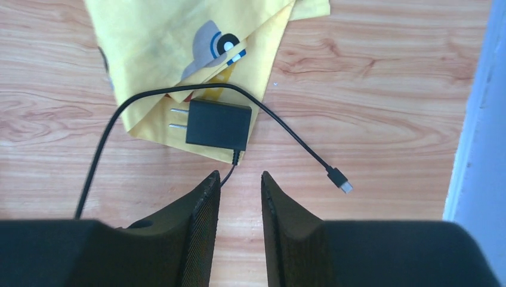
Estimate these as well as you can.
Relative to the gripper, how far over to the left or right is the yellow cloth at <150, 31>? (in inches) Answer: left 2.4
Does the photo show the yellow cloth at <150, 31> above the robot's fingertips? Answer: Yes
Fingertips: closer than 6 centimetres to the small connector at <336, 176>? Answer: No
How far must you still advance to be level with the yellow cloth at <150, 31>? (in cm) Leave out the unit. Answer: 8.0
